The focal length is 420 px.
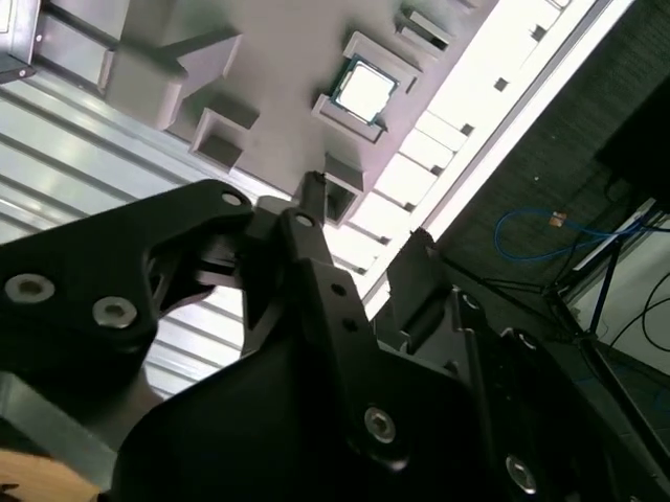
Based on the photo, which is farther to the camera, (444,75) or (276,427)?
(444,75)

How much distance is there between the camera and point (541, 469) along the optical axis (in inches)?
2.74

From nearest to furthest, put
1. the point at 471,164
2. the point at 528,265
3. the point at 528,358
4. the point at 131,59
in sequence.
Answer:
the point at 528,358
the point at 131,59
the point at 471,164
the point at 528,265

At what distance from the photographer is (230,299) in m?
0.43

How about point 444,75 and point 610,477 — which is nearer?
point 610,477

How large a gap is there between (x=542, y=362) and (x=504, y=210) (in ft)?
4.27

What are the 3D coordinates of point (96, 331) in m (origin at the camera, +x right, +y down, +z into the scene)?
(-0.036, 0.013, 0.063)

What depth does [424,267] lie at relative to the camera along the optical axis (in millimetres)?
143

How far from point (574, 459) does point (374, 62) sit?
27.0 cm

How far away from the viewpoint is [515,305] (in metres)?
1.45

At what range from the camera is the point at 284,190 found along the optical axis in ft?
1.19

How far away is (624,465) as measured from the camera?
84 millimetres

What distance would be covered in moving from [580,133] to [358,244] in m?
1.08

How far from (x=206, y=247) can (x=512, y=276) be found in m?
1.49

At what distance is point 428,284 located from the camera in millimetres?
135

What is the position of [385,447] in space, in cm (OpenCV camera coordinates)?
(0.8, 3.0, 6.2)

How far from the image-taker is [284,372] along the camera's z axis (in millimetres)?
73

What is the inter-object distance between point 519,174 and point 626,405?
2.194ft

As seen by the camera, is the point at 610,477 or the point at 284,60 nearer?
the point at 610,477

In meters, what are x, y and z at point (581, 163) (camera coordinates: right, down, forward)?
(0.731, -0.251, 1.213)

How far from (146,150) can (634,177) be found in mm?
1371

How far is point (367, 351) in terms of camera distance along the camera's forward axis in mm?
78

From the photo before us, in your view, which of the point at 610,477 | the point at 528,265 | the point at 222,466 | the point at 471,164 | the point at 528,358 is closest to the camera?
the point at 222,466
